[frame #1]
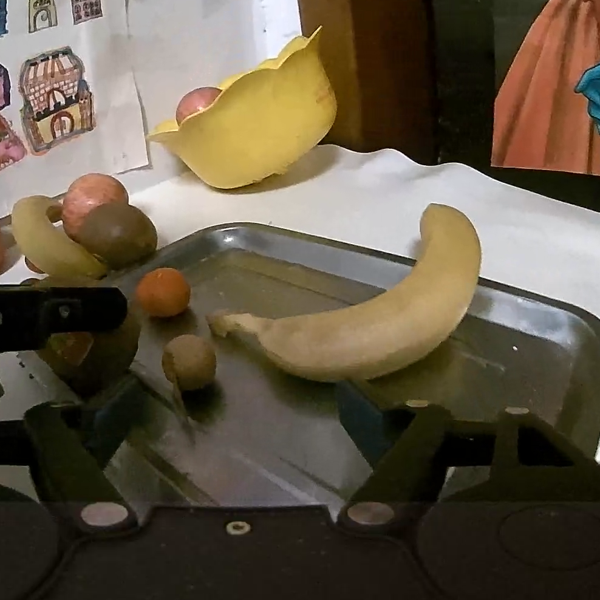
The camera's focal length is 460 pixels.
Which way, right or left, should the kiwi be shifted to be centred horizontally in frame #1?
right

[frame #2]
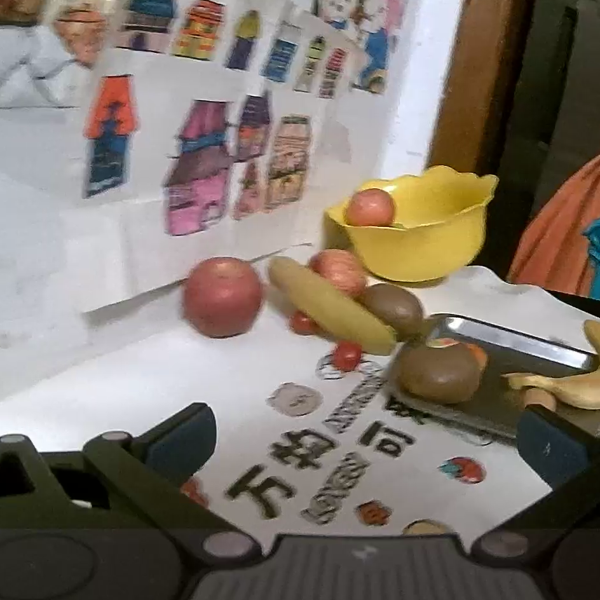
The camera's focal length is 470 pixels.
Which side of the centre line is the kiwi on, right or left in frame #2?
right

